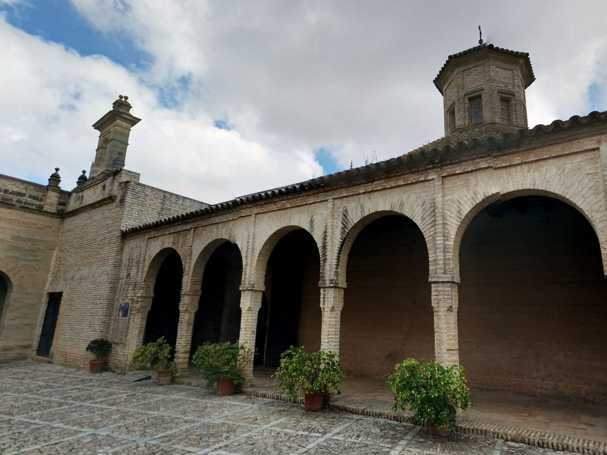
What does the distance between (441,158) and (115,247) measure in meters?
11.2

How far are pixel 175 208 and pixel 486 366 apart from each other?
12001mm

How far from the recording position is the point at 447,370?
19.7 ft

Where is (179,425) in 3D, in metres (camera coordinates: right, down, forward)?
(-2.04, 3.25, 6.41)

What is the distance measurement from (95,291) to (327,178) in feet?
32.1

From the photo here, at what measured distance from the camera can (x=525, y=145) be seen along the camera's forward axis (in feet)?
21.3

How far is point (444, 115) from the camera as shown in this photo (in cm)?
1359

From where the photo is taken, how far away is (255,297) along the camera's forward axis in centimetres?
960

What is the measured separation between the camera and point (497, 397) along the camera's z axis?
827 centimetres

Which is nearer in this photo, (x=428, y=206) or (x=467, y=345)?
(x=428, y=206)

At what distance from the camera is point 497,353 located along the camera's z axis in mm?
9096

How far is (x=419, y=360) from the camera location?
1002 centimetres

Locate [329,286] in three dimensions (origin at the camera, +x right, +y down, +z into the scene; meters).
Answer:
(0.53, 1.22, 8.14)

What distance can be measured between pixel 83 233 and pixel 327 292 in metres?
11.4

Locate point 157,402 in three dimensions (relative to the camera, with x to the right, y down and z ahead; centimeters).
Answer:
(-305, 366, 815)

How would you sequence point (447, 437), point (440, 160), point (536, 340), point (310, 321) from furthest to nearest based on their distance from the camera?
point (310, 321) > point (536, 340) > point (440, 160) > point (447, 437)

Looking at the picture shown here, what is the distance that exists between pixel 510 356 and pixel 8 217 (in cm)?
1742

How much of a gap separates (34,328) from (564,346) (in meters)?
17.6

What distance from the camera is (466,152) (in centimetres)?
704

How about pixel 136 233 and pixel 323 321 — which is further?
pixel 136 233

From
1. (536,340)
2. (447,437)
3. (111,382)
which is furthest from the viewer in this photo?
(111,382)

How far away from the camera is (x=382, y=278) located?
36.9ft

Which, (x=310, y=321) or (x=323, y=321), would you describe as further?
(x=310, y=321)
